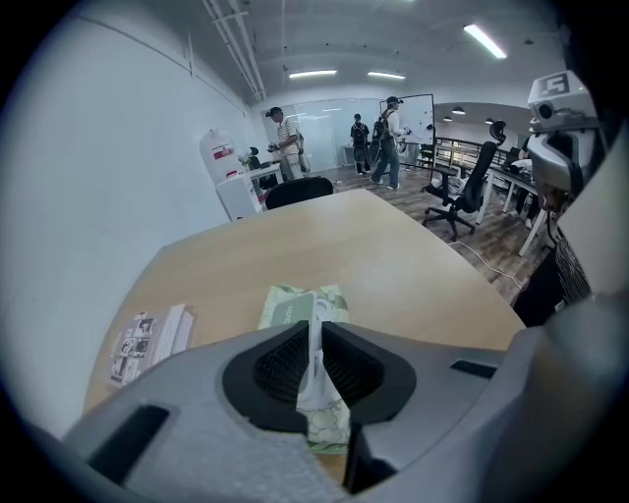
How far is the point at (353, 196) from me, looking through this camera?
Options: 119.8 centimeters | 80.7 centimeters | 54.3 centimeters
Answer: 54.3 centimeters
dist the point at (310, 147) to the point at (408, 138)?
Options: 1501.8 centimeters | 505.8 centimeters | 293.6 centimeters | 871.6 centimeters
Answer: 293.6 centimeters
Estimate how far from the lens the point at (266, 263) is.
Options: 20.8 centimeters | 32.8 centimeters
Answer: 32.8 centimeters
